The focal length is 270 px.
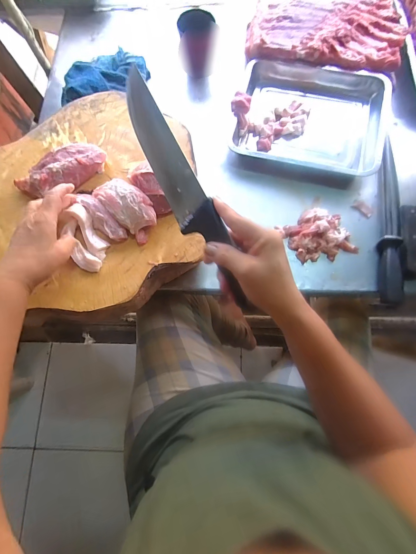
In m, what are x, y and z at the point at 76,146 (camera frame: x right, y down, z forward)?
(-0.217, -0.216, 0.450)

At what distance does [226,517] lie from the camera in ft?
0.68

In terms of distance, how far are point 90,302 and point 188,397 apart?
22.5 cm

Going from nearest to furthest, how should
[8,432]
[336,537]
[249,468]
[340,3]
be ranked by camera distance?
[336,537] → [249,468] → [340,3] → [8,432]

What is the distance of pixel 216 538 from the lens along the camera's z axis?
19.5cm

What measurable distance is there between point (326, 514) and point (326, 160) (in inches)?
23.31

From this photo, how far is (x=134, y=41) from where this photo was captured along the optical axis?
71.0 centimetres

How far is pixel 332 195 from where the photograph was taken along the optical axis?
0.55m

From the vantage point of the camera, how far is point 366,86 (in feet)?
1.95

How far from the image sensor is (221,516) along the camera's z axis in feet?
0.69

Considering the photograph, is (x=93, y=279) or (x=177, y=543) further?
(x=93, y=279)

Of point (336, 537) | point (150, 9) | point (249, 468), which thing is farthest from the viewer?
point (150, 9)

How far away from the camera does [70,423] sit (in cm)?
106.2

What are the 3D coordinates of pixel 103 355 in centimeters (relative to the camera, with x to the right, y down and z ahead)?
(-42.4, 31.8, 110.9)

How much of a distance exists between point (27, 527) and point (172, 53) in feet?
5.17

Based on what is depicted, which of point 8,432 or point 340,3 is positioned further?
point 8,432

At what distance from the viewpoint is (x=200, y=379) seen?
48.7 centimetres

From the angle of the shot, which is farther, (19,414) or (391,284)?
(19,414)

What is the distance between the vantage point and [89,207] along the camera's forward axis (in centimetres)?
42.7

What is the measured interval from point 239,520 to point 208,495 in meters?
0.03

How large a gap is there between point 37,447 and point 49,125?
3.696 ft

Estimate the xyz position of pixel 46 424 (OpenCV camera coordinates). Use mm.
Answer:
(-627, 574, 1060)

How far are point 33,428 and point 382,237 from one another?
4.318 ft
